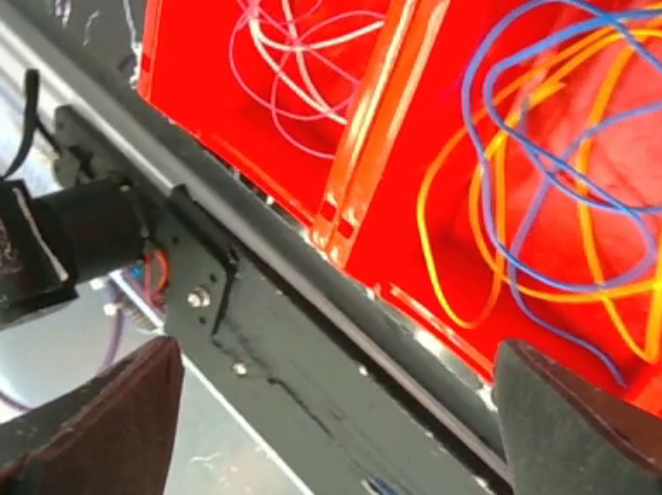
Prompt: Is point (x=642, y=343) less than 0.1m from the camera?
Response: no

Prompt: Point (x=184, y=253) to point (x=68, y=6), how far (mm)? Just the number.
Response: 189

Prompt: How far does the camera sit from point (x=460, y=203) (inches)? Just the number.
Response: 11.6

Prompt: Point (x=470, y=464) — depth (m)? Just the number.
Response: 0.347

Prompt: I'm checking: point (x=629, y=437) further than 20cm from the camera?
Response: no

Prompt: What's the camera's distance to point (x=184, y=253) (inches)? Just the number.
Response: 17.6

